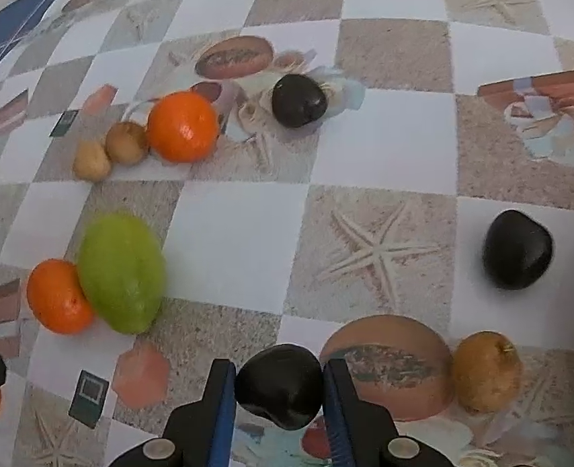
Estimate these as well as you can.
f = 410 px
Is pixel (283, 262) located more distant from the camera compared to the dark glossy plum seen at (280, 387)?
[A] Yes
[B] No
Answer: [A] Yes
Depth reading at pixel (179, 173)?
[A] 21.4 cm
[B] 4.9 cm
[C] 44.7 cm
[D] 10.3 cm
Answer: [A] 21.4 cm
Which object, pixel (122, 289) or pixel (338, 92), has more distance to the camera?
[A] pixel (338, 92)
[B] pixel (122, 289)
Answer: [A] pixel (338, 92)
